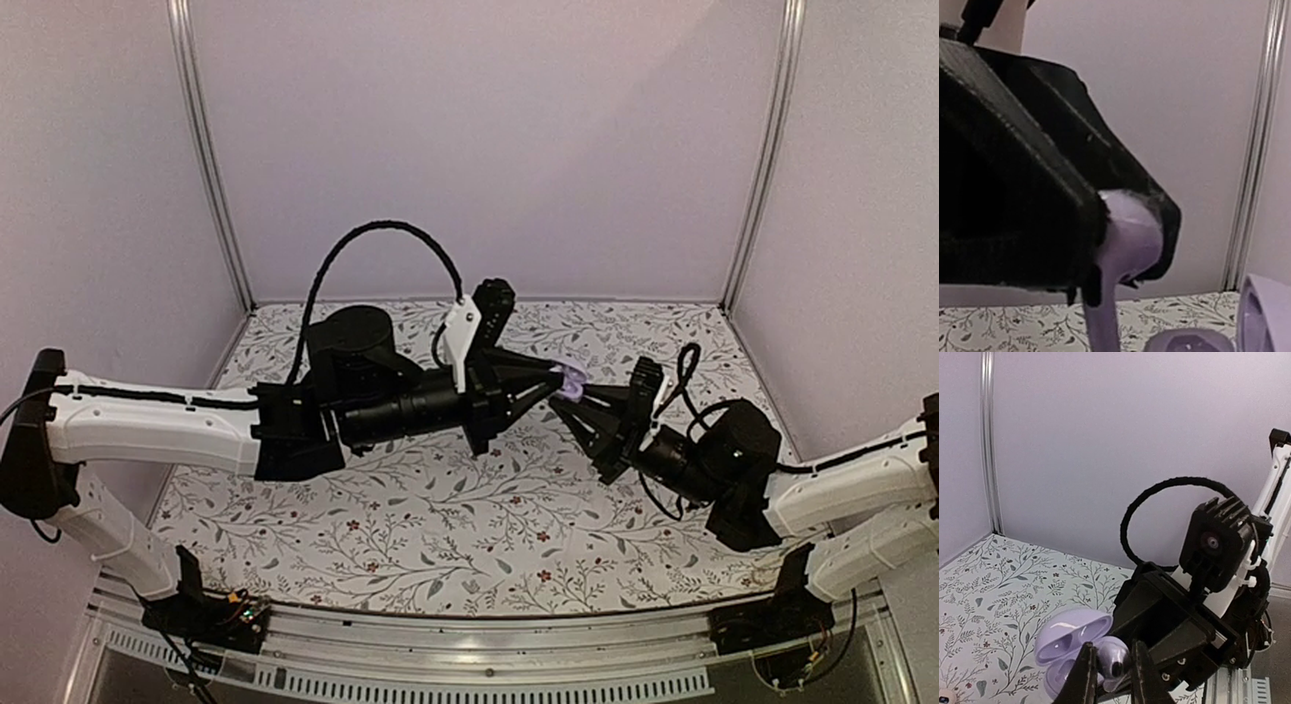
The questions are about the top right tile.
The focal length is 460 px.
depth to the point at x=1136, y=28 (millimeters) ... 786
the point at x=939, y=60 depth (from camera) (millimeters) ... 97
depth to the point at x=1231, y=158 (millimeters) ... 923
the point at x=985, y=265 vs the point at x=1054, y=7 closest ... point at x=985, y=265
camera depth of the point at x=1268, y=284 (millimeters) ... 78
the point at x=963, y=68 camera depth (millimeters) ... 98
